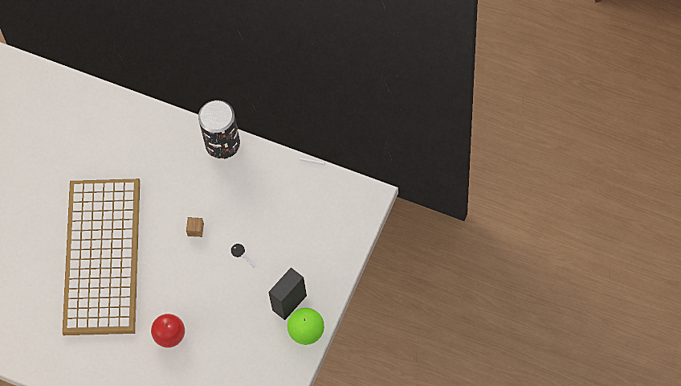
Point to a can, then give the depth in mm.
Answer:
[219, 129], 3372 mm

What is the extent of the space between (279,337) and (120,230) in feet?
1.176

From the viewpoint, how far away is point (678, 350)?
13.957 feet

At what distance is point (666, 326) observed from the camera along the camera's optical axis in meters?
4.279

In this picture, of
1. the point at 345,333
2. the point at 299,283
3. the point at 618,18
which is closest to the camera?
the point at 299,283

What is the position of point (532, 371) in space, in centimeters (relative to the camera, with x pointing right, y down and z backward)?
(43.8, 40.5, -424.9)

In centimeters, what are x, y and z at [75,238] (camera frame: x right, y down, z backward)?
(-48.4, 8.3, -341.0)

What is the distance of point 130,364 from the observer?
3324 millimetres

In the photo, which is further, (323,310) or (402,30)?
(402,30)

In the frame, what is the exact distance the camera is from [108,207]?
11.262ft

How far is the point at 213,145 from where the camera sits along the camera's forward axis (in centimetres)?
342.6

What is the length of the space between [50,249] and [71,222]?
64 millimetres

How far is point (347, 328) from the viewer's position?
14.140 ft

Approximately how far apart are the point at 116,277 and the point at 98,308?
0.065 meters

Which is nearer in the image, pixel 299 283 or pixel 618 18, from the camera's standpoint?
pixel 299 283

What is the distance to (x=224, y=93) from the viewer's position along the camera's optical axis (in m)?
4.315

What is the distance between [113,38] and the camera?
429.2cm

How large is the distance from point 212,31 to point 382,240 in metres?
0.692

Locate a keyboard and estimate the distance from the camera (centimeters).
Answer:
(101, 257), 339.6 centimeters
